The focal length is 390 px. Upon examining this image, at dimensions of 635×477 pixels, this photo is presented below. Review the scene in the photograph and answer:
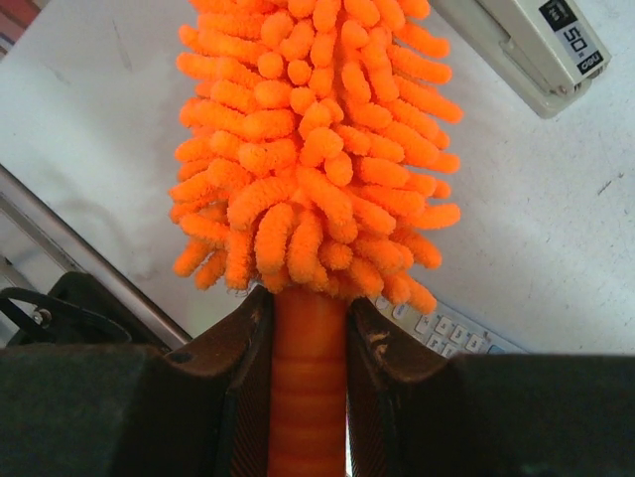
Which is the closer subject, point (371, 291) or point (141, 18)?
point (371, 291)

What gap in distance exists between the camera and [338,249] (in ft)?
0.33

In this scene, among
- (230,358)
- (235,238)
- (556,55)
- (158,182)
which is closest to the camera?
(230,358)

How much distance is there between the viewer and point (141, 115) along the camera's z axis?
0.26 meters

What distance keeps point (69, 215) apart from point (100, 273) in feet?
0.15

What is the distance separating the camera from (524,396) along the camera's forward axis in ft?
0.10

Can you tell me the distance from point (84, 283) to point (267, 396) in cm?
18.7

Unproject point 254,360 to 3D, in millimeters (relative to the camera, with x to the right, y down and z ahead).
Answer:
(-13, 24, 81)

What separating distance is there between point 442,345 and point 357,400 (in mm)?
125

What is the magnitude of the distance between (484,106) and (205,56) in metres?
0.18

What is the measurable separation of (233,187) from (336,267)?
0.04 meters

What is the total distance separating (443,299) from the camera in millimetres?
212

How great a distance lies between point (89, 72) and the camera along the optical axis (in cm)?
27.2

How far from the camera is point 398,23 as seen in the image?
0.12m

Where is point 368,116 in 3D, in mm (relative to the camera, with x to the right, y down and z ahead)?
(14, -35, 109)

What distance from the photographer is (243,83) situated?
0.366ft

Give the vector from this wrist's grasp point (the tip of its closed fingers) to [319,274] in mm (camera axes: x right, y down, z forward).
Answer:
(2, -9, -48)

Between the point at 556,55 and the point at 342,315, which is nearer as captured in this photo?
the point at 342,315

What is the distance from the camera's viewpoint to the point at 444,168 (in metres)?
0.12

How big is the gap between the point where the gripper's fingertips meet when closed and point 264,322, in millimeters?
48

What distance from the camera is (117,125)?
263 millimetres

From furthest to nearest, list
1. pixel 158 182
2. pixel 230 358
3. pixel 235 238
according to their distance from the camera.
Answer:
pixel 158 182, pixel 235 238, pixel 230 358

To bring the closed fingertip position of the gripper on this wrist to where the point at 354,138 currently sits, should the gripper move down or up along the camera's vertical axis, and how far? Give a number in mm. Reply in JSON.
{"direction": "up", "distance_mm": 45}

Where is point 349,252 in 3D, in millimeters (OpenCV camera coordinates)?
(9, 3, 103)

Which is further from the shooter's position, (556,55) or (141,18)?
(141,18)

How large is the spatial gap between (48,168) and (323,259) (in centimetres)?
25.4

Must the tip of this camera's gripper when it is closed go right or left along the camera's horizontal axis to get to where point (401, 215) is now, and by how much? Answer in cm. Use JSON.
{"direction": "right", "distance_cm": 2.5}
